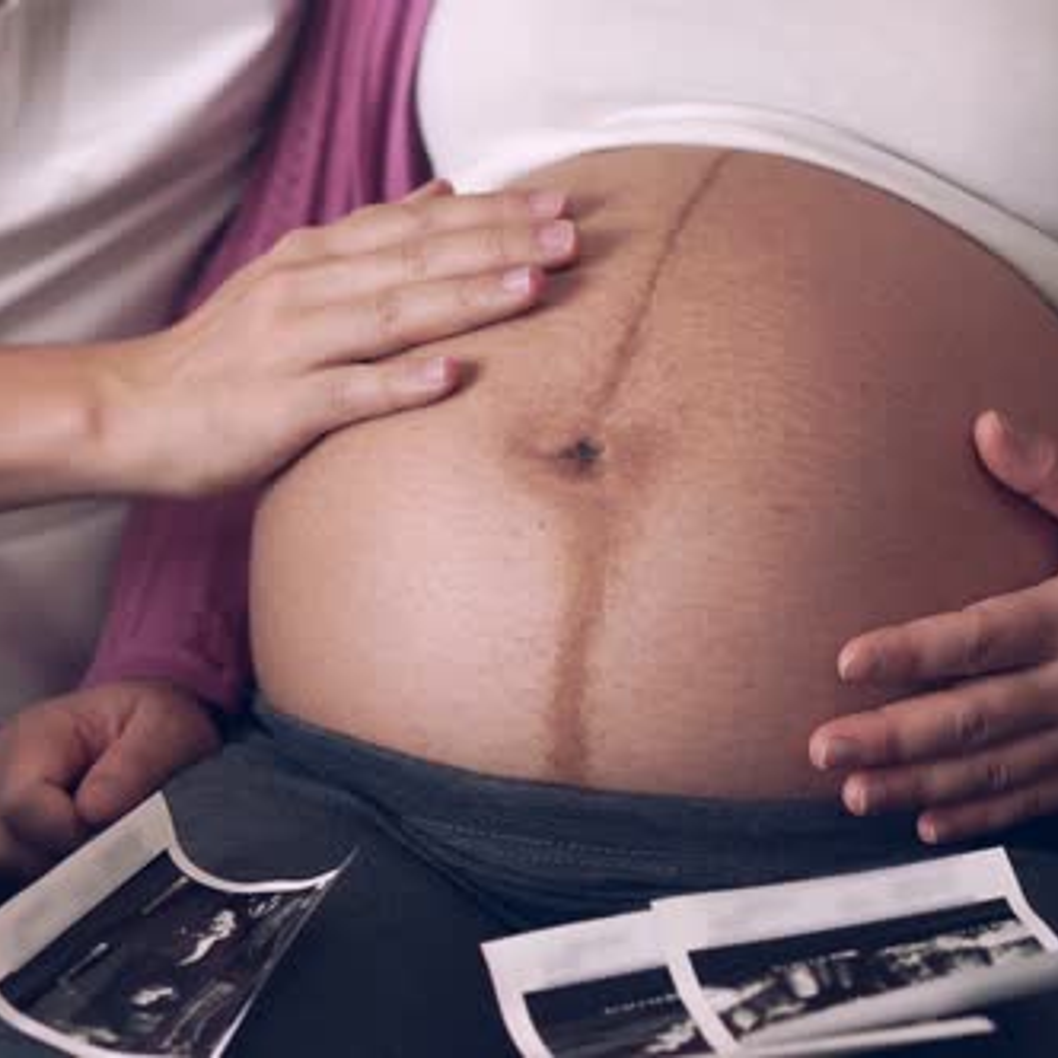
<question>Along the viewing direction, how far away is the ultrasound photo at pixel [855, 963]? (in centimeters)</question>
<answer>76.8</answer>
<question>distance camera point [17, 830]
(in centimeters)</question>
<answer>91.9</answer>
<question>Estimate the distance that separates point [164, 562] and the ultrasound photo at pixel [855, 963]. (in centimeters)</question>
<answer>34.4</answer>
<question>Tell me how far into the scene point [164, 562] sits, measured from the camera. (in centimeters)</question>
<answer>101.5</answer>
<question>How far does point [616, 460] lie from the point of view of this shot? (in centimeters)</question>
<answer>84.8</answer>
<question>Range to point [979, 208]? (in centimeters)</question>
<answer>91.0</answer>
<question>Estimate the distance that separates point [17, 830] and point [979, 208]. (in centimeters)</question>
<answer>37.3</answer>
